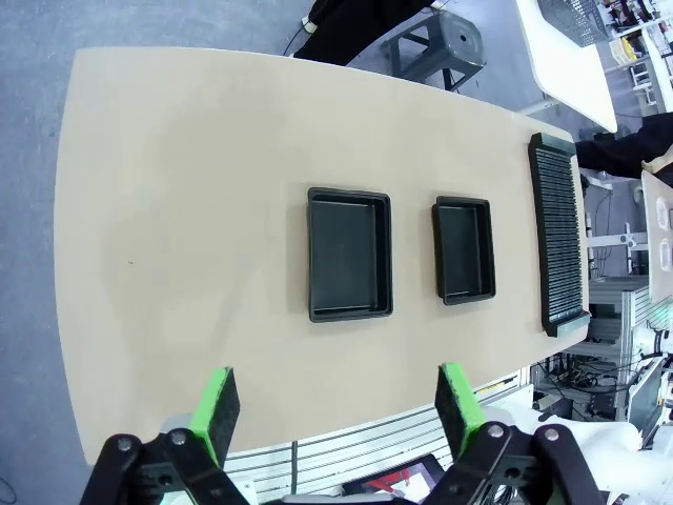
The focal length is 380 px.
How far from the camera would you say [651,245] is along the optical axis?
1297mm

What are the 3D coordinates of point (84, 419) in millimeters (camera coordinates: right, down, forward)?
(-342, 219, 401)

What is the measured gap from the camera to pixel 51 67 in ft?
3.324

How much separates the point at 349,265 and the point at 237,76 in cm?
33.9

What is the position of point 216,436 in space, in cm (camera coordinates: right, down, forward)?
(-3.9, 5.8, 10.9)

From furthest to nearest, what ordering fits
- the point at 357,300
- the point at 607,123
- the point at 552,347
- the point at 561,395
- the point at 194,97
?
1. the point at 561,395
2. the point at 607,123
3. the point at 552,347
4. the point at 357,300
5. the point at 194,97

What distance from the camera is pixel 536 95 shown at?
232.7 cm

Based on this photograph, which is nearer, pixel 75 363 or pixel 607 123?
pixel 75 363

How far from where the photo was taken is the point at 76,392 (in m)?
0.400

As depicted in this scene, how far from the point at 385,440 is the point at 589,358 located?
1604 millimetres

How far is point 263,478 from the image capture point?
25.21 inches

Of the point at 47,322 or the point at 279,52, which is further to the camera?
the point at 279,52

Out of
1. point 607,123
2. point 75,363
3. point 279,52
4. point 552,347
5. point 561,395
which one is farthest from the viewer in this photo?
point 561,395

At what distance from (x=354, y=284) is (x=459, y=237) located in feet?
0.790

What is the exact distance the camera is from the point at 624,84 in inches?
126.62

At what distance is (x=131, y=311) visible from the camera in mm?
443

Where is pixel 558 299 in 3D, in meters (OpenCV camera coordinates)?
(0.541, 0.100, 0.806)

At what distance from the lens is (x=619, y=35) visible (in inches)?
119.47

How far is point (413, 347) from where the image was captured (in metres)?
0.634

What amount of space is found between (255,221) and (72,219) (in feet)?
0.842

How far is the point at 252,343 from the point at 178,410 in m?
0.145

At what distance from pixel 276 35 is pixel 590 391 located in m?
2.310
